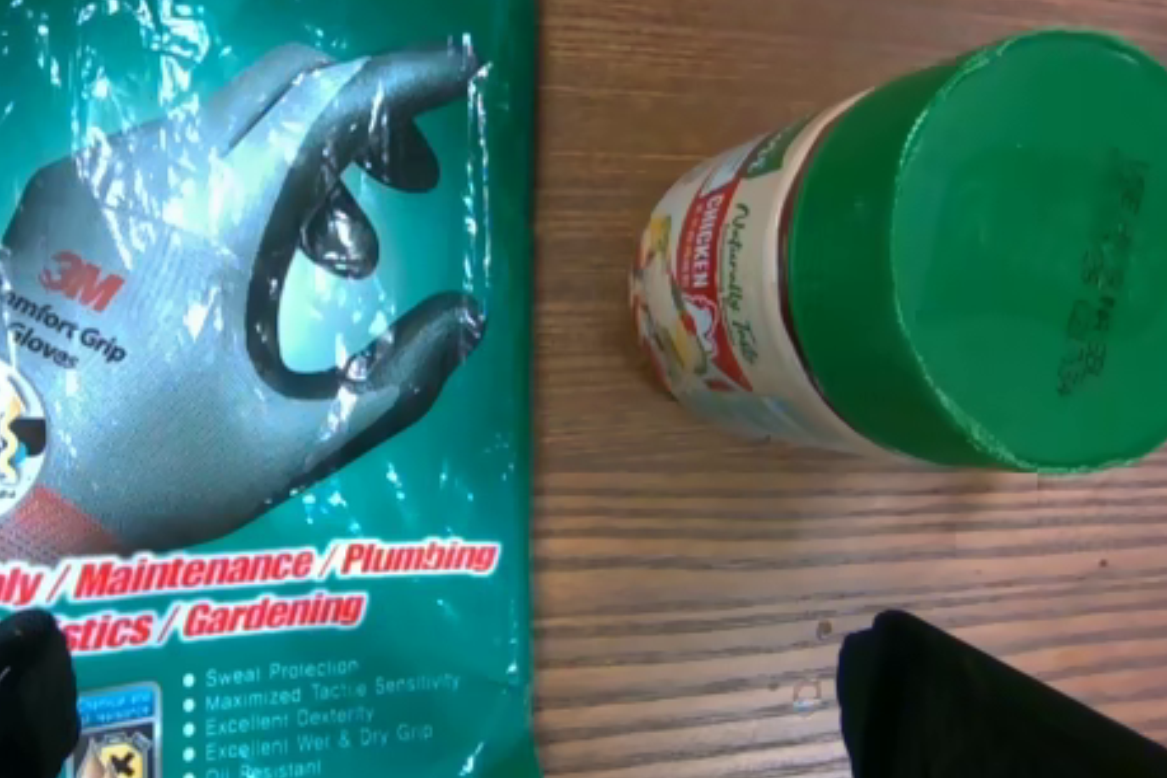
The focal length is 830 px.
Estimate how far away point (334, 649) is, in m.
0.16
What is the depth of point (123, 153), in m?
0.15
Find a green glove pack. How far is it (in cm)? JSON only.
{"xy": [186, 339], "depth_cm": 15.6}
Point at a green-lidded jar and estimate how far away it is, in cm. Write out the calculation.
Pixel: (939, 260)
Opposite edges: (938, 64), (938, 464)
Span in the image = 464 - 64 = 400 px
Physical span ≈ 5.9 cm
Depth = focal length · physical span / span in the image = 830 · 5.9 / 400 = 12.2 cm
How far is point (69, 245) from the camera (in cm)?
15.1
